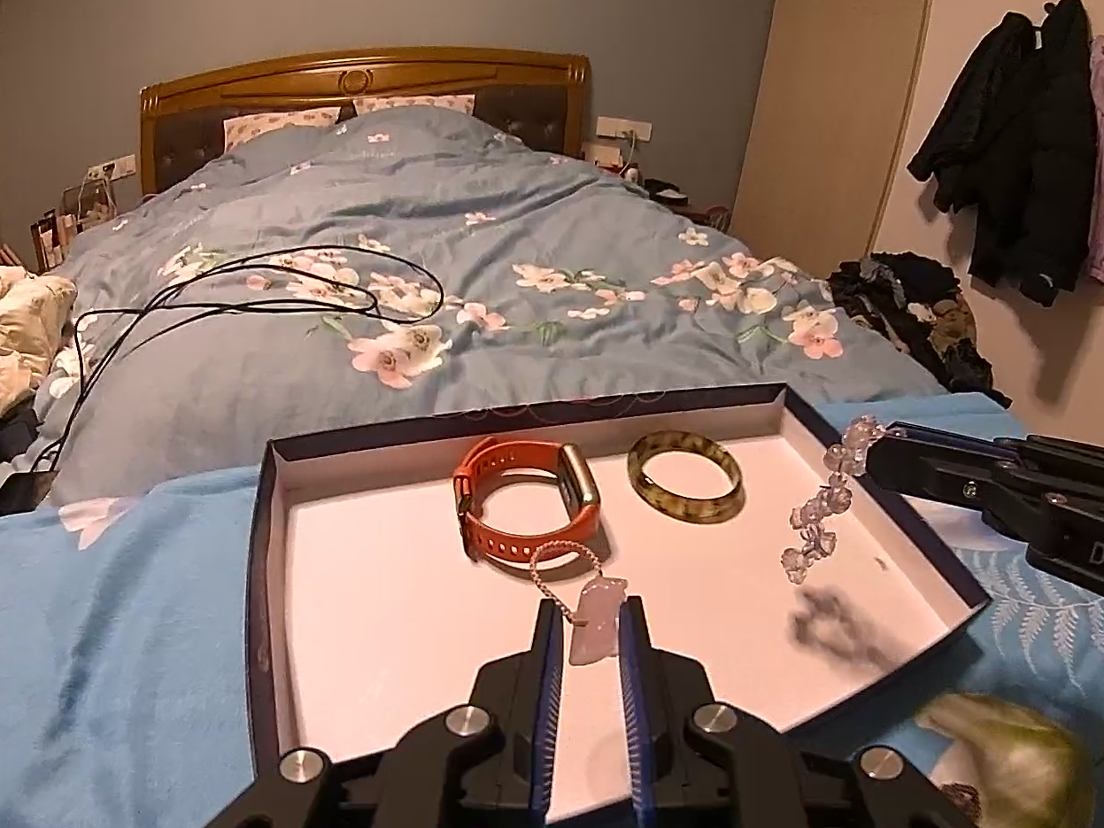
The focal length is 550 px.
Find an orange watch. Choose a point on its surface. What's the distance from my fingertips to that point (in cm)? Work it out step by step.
Where the fingertips would meet: pixel (586, 618), depth ~ 13.1 cm
Orange watch: pixel (493, 456), depth ~ 25.9 cm
Ahead = object depth - fingertip depth = 25.9 - 13.1 = 12.8 cm
Right of the fingertips ~ -4.5 cm
Down from the fingertips ~ -4.4 cm
Distance = sqrt(ahead**2 + right**2 + down**2) = sqrt(12.8**2 + (-4.5)**2 + (-4.4)**2) = 14.3 cm
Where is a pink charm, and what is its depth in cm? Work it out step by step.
Pixel: (596, 615)
Edge pixels: (590, 663), (603, 577)
Size in the image = sqrt((603 - 590)**2 + (663 - 577)**2) = 87 px
Real size ~ 2.3 cm
Distance from the camera = focal length * real size / size in the image = 550 * 2.3 / 87 = 14.5 cm
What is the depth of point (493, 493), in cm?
25.8
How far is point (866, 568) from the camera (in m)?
0.253
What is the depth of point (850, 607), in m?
0.233
